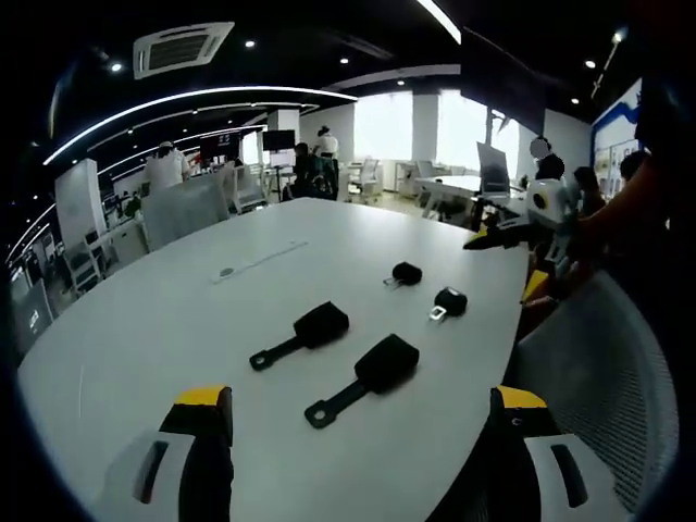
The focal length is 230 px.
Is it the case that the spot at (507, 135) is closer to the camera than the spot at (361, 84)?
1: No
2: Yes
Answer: 2: Yes
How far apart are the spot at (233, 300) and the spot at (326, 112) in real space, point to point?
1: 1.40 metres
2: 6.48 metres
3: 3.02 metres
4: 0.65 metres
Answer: 2: 6.48 metres
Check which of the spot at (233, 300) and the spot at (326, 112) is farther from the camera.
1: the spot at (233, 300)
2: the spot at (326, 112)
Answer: 2: the spot at (326, 112)
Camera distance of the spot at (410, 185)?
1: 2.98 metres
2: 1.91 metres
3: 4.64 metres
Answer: 3: 4.64 metres
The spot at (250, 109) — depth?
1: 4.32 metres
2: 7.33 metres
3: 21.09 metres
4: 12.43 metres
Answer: 1: 4.32 metres
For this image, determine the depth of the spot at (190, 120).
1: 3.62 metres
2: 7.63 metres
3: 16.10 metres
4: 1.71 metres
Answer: 1: 3.62 metres
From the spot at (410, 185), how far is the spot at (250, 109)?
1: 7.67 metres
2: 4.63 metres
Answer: 2: 4.63 metres
